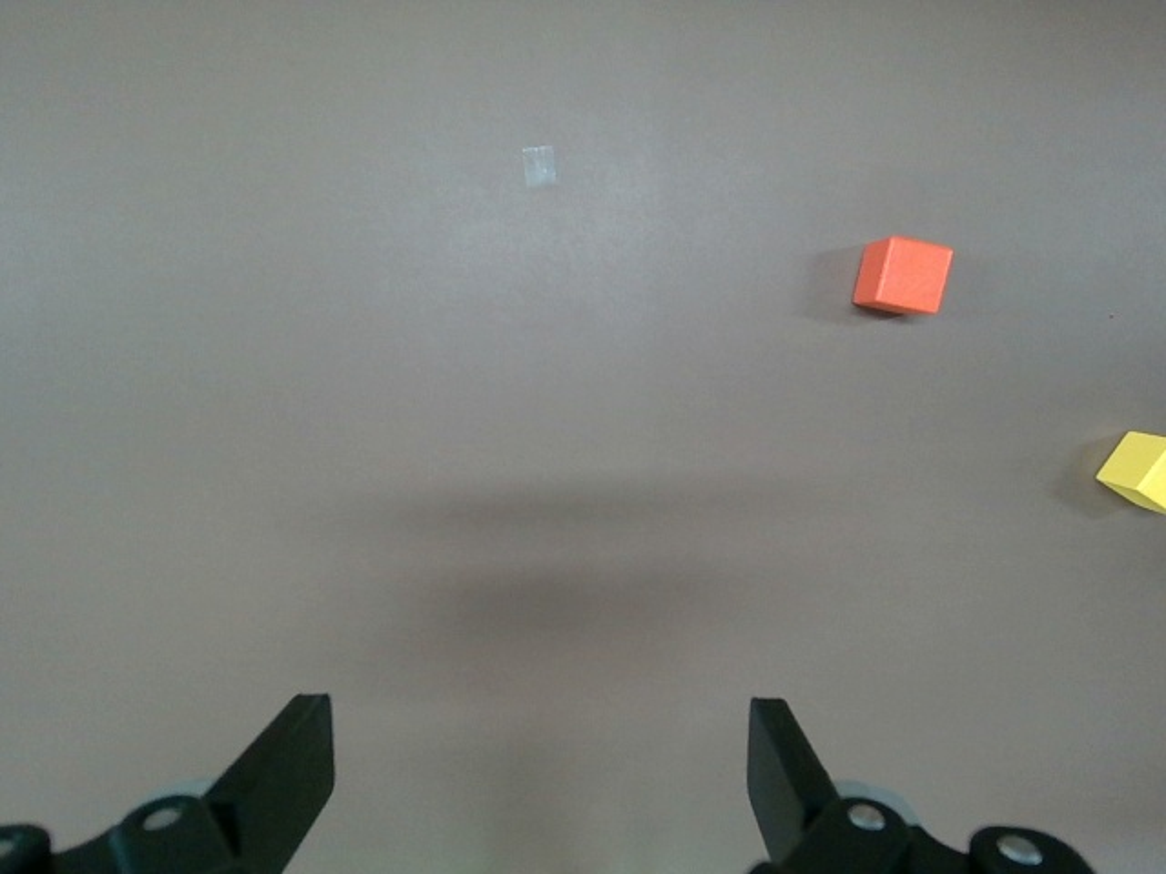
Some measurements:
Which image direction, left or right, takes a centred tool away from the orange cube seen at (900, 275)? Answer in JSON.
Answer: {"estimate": "left"}
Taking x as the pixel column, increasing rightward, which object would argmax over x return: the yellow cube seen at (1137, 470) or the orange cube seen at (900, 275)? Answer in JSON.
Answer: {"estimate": "the yellow cube"}
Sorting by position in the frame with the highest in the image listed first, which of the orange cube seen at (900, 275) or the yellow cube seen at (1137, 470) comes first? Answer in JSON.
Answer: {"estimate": "the orange cube"}
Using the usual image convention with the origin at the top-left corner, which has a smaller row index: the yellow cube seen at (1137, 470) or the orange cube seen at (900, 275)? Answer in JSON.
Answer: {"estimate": "the orange cube"}
